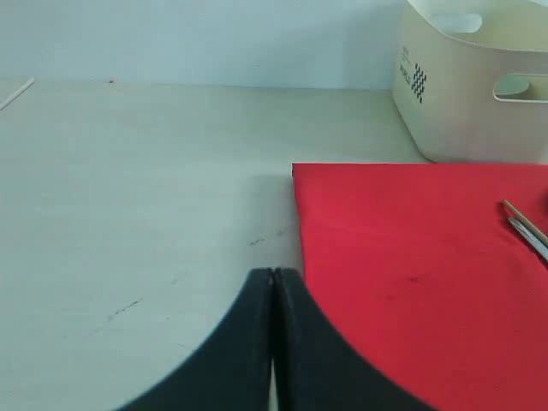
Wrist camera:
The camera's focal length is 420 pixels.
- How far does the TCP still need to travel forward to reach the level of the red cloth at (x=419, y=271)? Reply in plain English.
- Measured along the approach axis, the fingertips are short of the red cloth at (x=419, y=271) by 19.5 centimeters.
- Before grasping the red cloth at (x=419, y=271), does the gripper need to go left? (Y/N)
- N.
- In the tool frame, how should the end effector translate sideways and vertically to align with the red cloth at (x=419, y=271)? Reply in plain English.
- The sideways and vertical offset from the gripper's axis to the red cloth at (x=419, y=271) is 11.7 centimeters right and 11.2 centimeters down.
